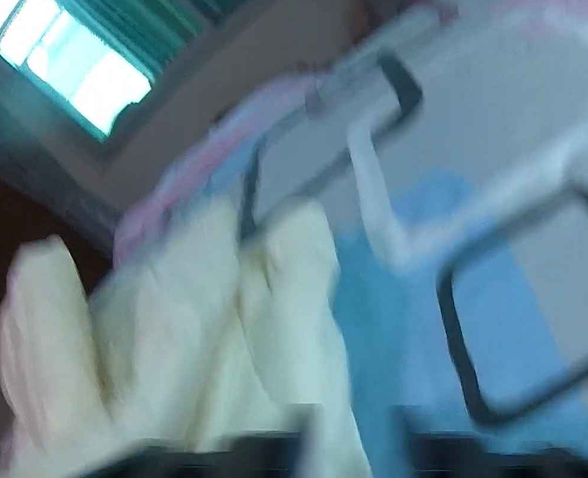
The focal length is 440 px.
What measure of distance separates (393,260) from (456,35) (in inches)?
11.93

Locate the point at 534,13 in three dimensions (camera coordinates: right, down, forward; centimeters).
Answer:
(21.7, -23.0, 34.5)

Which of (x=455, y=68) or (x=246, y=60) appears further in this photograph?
(x=246, y=60)

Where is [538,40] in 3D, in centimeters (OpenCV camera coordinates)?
(19.7, -18.0, 31.0)

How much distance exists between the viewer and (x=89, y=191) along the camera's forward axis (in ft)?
6.988

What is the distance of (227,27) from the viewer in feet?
5.933

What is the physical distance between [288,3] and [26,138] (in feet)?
4.567

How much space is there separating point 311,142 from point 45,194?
1.920 meters

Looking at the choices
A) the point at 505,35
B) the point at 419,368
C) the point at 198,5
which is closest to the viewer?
the point at 419,368

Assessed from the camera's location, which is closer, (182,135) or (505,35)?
(505,35)

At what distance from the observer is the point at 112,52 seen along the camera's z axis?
189.0 centimetres

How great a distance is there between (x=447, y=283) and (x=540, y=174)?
8.5 cm

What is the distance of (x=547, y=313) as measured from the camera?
0.172 metres

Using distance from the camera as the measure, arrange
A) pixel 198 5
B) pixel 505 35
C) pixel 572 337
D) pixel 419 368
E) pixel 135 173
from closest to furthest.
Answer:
pixel 572 337
pixel 419 368
pixel 505 35
pixel 198 5
pixel 135 173

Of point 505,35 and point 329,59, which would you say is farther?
point 329,59

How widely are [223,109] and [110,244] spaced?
865mm

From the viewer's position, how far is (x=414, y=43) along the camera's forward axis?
19.35 inches

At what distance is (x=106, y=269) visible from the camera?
229.1 centimetres

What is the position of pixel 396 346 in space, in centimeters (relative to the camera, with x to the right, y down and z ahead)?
(5.4, 5.7, 22.7)

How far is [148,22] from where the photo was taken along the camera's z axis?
1.823 m

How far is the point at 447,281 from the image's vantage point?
0.749ft

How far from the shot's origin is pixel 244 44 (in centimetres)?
184.6

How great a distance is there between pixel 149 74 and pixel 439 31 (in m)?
1.807
